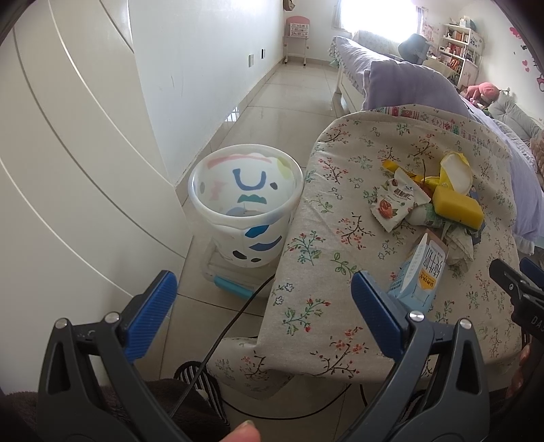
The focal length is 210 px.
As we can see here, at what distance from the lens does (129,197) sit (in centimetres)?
30.2

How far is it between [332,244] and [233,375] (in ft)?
0.691

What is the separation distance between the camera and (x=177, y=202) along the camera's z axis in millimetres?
492

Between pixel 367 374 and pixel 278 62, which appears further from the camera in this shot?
pixel 278 62

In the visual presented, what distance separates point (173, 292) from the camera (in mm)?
96

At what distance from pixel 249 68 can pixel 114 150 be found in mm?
1236

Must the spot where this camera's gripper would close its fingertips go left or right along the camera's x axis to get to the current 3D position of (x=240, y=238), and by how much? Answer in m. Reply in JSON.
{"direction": "left", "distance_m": 0.035}

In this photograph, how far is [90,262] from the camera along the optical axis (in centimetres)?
21.3

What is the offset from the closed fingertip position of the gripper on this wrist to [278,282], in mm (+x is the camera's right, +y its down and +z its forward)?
(16, 40, 89)

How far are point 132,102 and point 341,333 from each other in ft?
1.425

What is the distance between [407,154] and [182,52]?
682 millimetres

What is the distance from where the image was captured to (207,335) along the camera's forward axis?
445mm

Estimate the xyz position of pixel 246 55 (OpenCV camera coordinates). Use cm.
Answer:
(-10.5, -97.3, 101.7)

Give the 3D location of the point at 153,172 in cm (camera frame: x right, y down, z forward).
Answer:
(-21.9, -8.3, 36.9)

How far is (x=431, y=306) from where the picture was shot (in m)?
0.185

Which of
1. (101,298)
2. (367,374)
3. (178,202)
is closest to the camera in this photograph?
(367,374)

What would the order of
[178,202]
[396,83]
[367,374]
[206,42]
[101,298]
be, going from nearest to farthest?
[367,374] < [101,298] < [396,83] < [178,202] < [206,42]

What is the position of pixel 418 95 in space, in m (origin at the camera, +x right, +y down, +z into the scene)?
(0.322, -0.246, 0.293)

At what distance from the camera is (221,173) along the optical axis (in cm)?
40.8

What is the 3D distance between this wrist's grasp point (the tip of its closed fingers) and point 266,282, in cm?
28.1

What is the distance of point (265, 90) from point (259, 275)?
154.4cm

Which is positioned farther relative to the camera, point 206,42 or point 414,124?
point 206,42

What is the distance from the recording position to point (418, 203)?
0.794ft

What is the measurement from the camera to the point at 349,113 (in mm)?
1235

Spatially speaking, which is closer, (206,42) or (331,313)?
(331,313)

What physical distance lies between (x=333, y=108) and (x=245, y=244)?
1348mm

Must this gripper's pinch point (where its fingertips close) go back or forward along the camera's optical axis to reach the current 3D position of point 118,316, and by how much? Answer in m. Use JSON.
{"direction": "back", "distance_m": 0.069}
